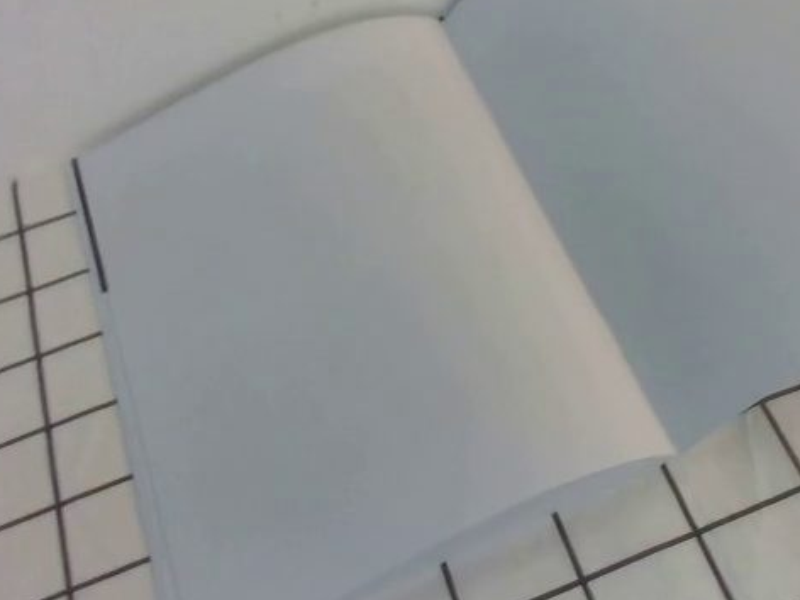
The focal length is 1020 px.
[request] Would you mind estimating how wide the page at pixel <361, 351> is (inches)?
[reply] About 8.4 in.
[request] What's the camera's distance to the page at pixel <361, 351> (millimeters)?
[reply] Estimated at 449 mm.
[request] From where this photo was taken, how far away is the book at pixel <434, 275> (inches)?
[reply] Approximately 18.3 in.
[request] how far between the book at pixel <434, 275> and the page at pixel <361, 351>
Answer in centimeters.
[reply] Around 4.8 cm, point to point.
